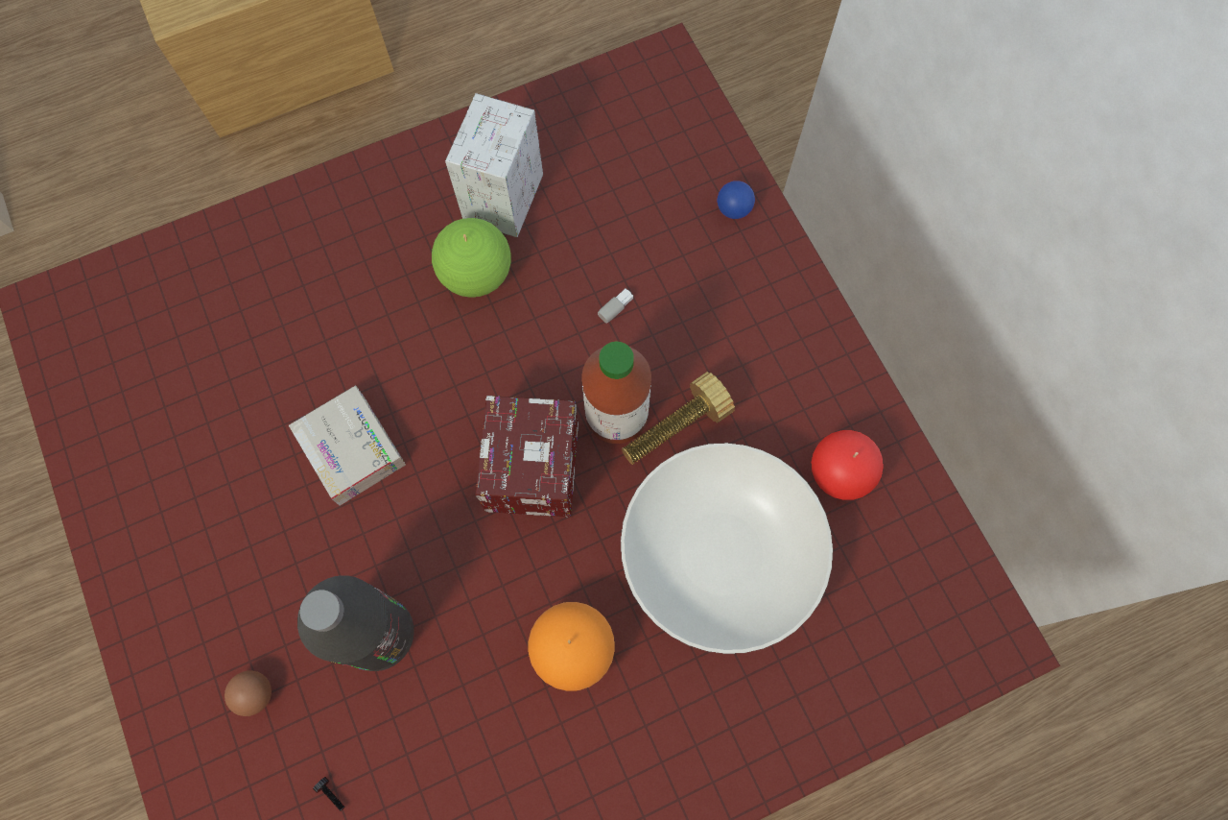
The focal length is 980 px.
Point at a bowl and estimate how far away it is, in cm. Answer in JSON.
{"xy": [726, 548], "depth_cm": 94.2}
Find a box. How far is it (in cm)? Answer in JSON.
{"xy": [346, 446], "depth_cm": 94.9}
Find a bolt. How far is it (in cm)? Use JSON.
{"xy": [328, 792], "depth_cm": 87.0}
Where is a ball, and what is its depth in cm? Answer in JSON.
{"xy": [247, 693], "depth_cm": 86.8}
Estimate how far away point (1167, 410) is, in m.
0.998
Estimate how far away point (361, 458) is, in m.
0.945
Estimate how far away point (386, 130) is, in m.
1.976
